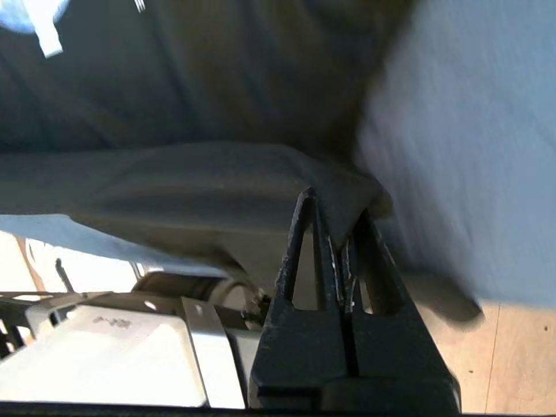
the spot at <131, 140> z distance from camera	23.9 centimeters.
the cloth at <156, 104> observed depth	21.7 centimeters.
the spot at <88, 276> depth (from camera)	119.7 centimeters.
